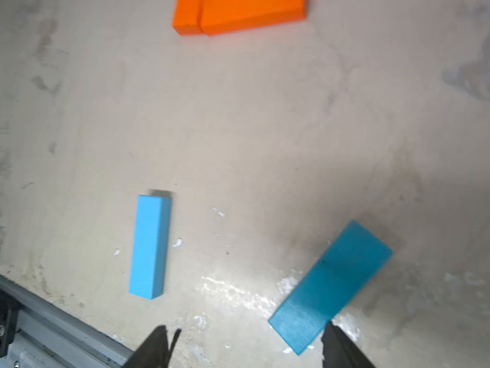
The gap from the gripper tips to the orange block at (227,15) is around 22.5 centimetres.
